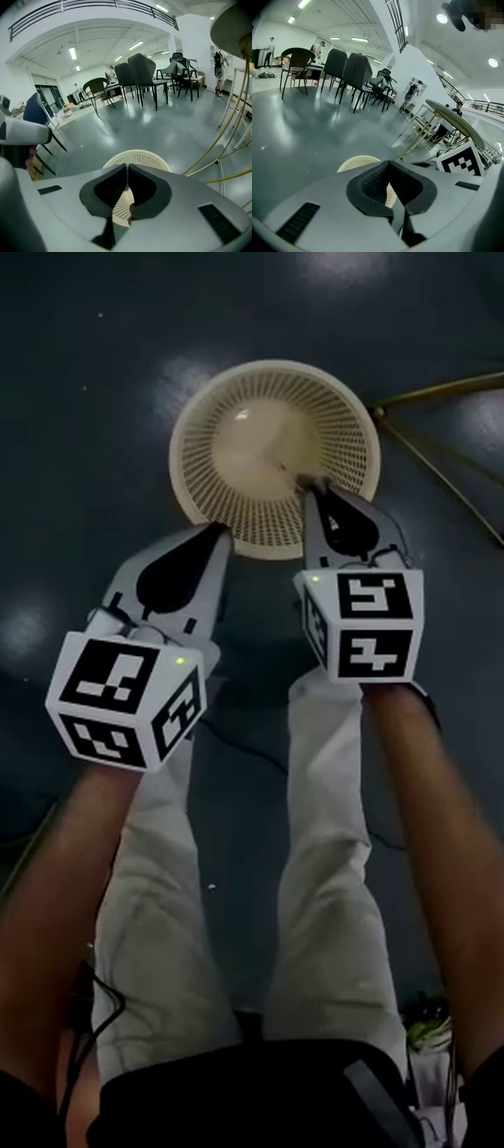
**Question:** Can you tell me whether the can at (356, 161) or point (323, 144) is closer to the camera? Format: JSON
**Answer:** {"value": "can at (356, 161)"}

**Question:** Depth of point (365, 117) from the viewer (metres)? Format: JSON
**Answer:** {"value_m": 1.33}

**Question:** How far from the camera would you say point (400, 110) is (metres)? Format: JSON
**Answer:** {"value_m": 3.45}

